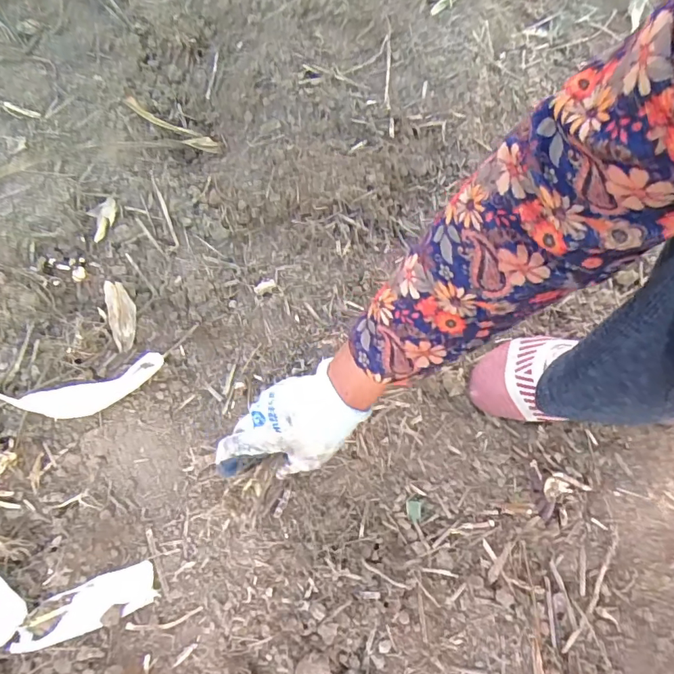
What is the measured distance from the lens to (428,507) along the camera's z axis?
1.554 ft

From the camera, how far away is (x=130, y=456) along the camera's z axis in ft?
1.61

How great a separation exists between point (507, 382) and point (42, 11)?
0.87m

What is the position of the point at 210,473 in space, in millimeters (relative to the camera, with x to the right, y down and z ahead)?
(-123, 133, 466)

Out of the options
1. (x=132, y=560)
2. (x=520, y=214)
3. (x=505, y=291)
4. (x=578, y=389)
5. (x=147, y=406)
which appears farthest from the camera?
(x=147, y=406)

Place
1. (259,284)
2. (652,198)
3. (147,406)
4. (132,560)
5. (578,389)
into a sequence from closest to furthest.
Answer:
(652,198) < (578,389) < (132,560) < (147,406) < (259,284)

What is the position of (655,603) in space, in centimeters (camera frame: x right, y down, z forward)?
(29.8, 24.9, 44.7)

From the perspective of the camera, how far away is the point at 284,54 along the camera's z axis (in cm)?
69.3

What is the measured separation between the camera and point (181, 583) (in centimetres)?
42.9

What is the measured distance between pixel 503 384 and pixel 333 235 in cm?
25.6

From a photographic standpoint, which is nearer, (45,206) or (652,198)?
(652,198)

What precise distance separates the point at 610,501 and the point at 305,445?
323mm

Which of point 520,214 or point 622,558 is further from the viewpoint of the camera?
point 622,558

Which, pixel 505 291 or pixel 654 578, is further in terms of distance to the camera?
pixel 654 578

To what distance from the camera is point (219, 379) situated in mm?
515

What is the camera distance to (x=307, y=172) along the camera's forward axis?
591mm

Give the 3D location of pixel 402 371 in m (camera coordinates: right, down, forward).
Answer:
(0.048, 0.026, 0.353)

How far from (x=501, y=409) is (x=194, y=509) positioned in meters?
0.33

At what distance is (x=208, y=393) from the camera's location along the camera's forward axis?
511 mm

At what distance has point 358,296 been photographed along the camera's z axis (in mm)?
541

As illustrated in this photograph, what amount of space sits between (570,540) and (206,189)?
0.57 m

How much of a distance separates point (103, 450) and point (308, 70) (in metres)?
0.57

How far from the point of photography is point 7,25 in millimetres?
723
